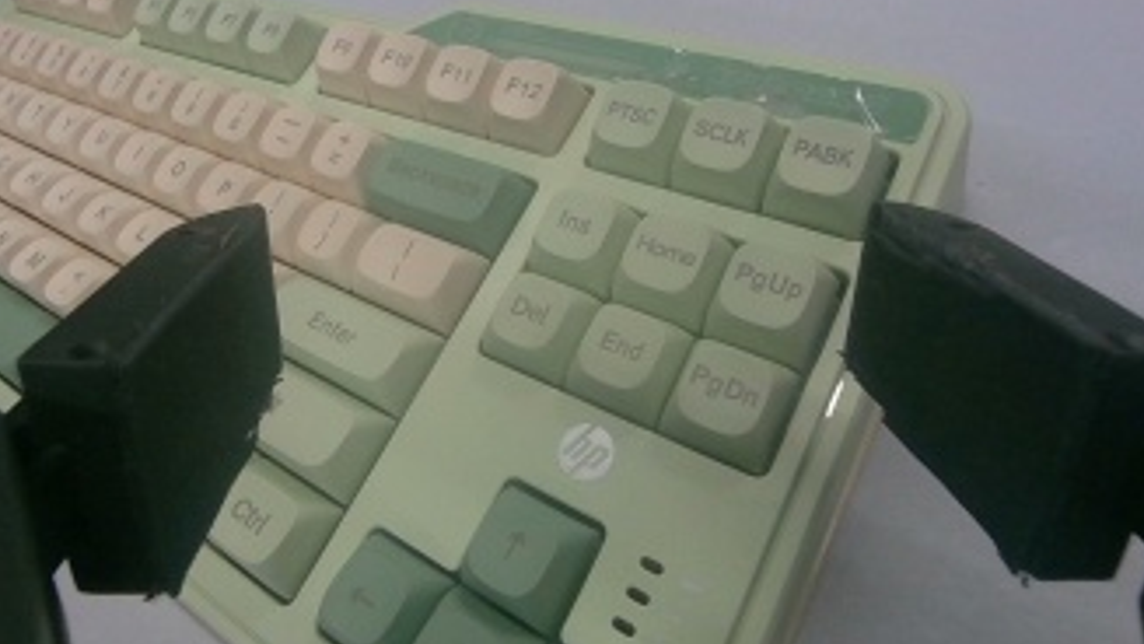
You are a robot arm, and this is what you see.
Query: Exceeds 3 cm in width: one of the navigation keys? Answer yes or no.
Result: No
